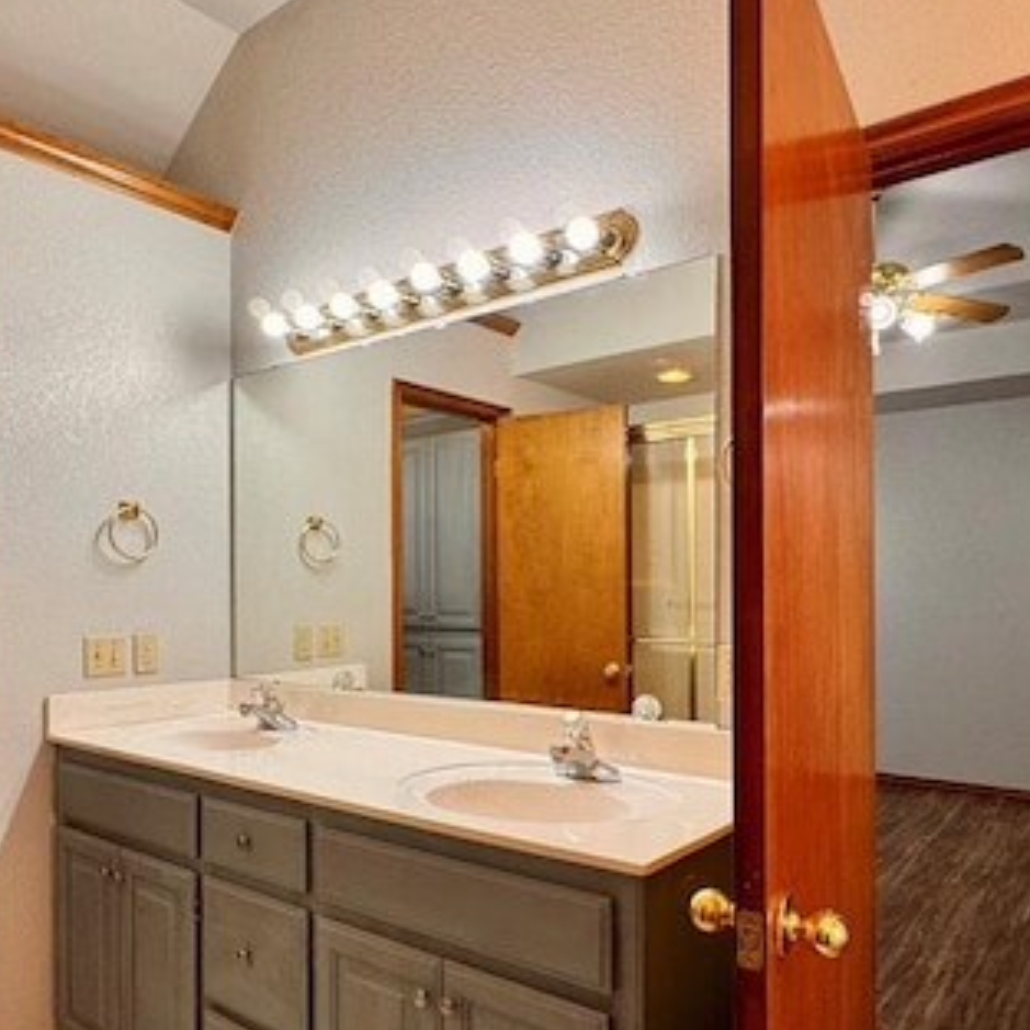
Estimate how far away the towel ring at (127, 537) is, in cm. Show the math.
Endpoints: (128, 499), (128, 567)
Real span ≈ 19.3 cm
Span in pixels = 567 - 499 = 68 px
Focal length ≈ 870 px
Depth = focal length * real span / span in pixels = 870 * 19.3 / 68 = 246.9 cm
